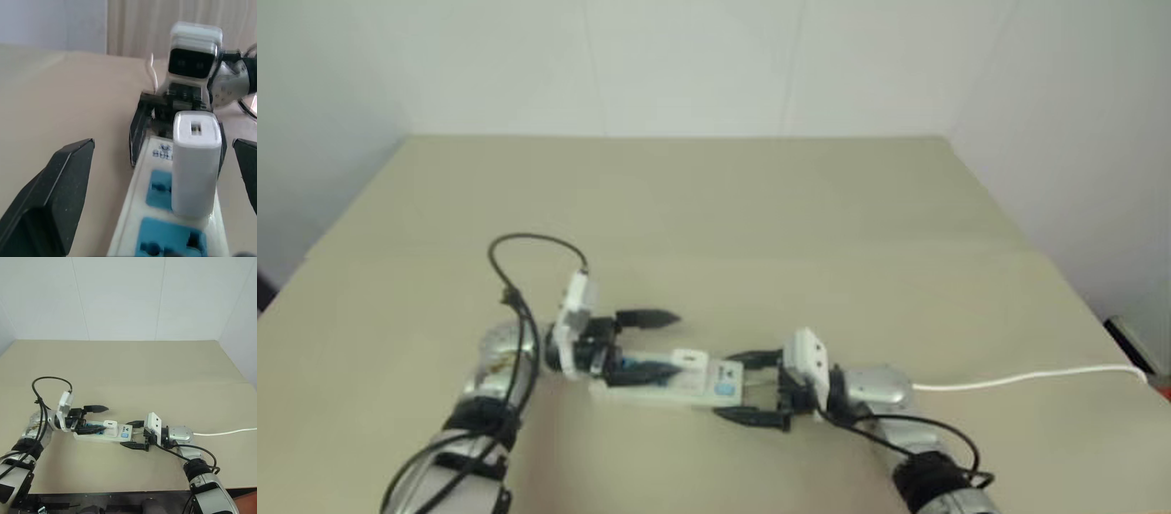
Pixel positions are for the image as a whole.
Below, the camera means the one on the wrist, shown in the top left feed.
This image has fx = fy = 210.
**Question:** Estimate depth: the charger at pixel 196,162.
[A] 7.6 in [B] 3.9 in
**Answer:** [B] 3.9 in

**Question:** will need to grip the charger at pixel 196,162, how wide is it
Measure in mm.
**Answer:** 22 mm

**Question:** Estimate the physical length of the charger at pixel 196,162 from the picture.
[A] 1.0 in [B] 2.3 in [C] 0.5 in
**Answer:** [B] 2.3 in

